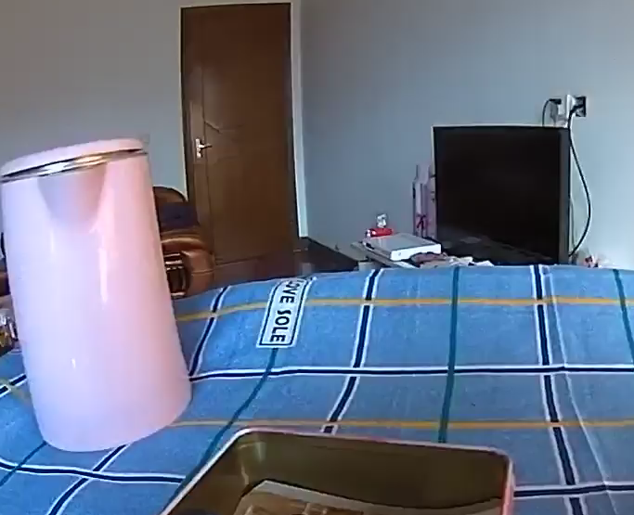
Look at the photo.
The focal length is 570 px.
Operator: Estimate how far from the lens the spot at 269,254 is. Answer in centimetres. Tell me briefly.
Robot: Relative to the camera, the spot at 269,254 sits at a depth of 464.9 cm.
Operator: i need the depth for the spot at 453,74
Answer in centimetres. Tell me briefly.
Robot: The spot at 453,74 has a depth from the camera of 239.3 cm.
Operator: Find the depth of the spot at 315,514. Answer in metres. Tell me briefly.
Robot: Measured from the camera, the spot at 315,514 is 0.284 m away.
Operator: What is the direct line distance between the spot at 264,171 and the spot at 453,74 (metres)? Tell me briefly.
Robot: The distance separating the spot at 264,171 and the spot at 453,74 is roughly 2.390 m.
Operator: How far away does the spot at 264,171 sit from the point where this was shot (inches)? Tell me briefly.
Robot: The spot at 264,171 sits 179.4 in from the camera.
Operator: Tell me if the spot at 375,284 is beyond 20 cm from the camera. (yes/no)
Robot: yes
